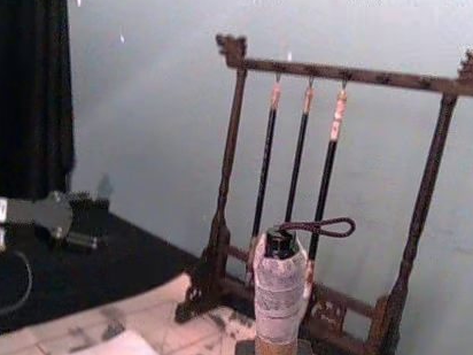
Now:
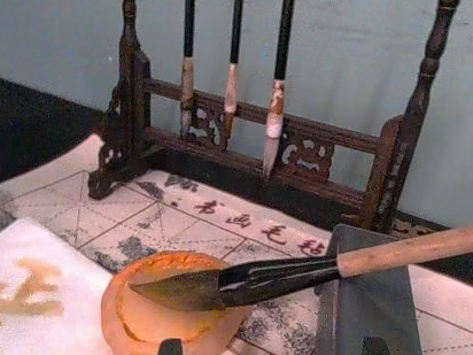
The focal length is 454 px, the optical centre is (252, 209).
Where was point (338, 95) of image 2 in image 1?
[363, 269]
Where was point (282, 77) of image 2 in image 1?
[313, 258]
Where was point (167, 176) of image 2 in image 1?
[231, 312]
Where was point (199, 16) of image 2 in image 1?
[270, 200]
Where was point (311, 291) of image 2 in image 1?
out of view
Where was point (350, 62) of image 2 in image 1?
[373, 247]
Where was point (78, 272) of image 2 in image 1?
out of view
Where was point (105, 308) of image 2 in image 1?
out of view
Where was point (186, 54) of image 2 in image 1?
[254, 235]
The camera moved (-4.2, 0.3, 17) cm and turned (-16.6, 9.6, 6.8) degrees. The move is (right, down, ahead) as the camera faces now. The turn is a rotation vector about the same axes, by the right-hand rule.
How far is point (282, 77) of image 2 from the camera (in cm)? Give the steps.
Same point in image 1: (313, 258)
Lens distortion: small
With the camera's turn undone = (313, 258) rotated by (16.6, -9.6, -6.8) degrees = (234, 122)
Parallax in x = 234 - 282 = -48 px
Pixels from centre = 234 - 252 = -18 px
Depth = (focal length × move right - pixels from centre × move ahead) / parallax = (454 × (-4.2) - (-18) × 17) / (-48) = (-1906.8 - (-306)) / (-48) = -1600.8 / (-48) = 33.4 cm
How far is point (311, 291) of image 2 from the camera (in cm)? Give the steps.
Same point in image 1: out of view, so can't triangulate
Depth ≈ 33.8 cm
